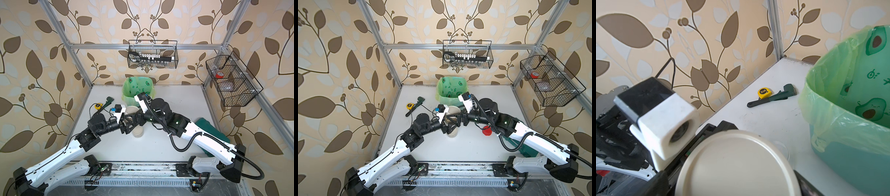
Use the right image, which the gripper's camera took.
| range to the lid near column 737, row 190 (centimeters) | 8.6 |
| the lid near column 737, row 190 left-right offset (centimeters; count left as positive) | -0.8 |
